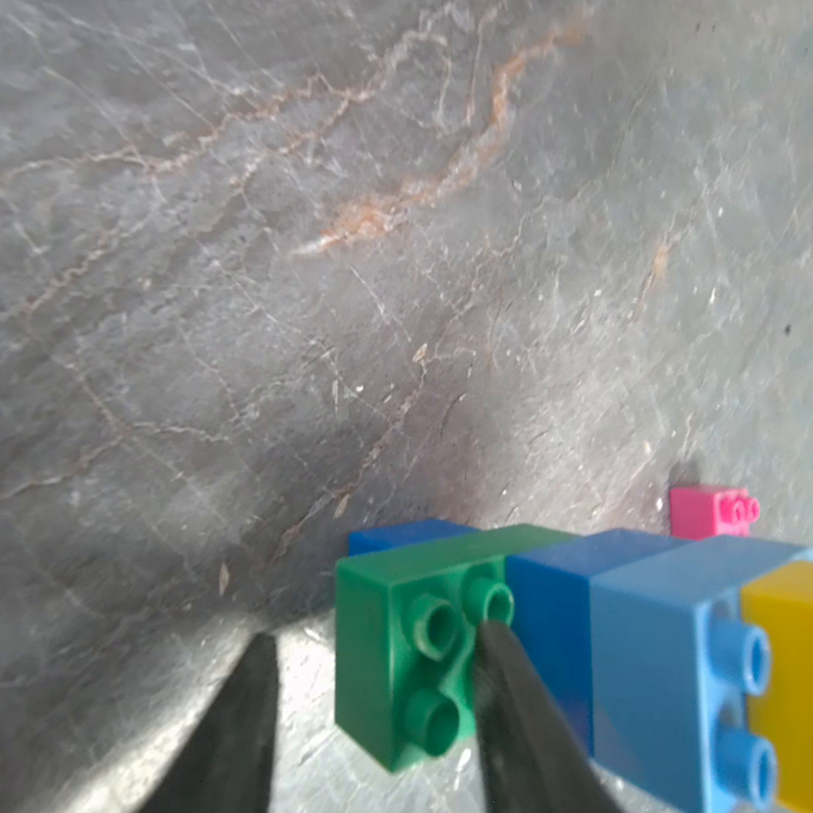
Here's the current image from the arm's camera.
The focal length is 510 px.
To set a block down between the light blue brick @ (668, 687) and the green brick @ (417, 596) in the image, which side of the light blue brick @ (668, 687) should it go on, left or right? Left.
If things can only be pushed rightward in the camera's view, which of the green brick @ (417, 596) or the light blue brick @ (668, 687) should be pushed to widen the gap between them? The light blue brick.
